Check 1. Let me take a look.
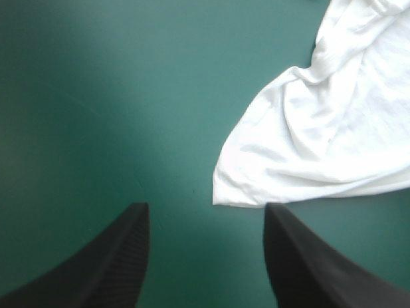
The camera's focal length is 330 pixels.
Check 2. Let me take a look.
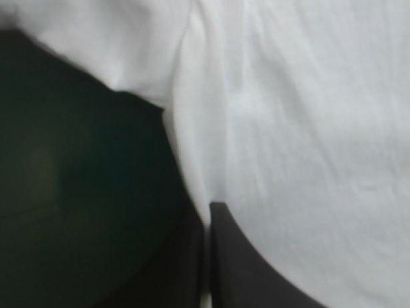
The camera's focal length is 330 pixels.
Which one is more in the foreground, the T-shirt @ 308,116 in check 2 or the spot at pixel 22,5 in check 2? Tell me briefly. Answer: Closer: the spot at pixel 22,5 in check 2
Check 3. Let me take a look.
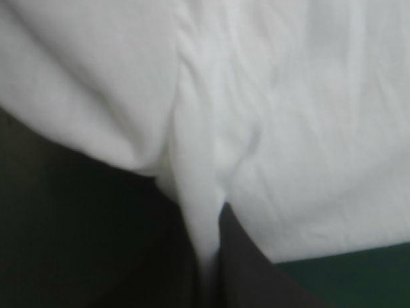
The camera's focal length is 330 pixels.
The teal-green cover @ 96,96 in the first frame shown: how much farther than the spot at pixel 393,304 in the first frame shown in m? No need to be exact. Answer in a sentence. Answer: The teal-green cover @ 96,96 in the first frame shown is farther by 0.36 metres.
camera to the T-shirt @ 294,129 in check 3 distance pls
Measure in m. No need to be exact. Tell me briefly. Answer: Around 0.10 metres.
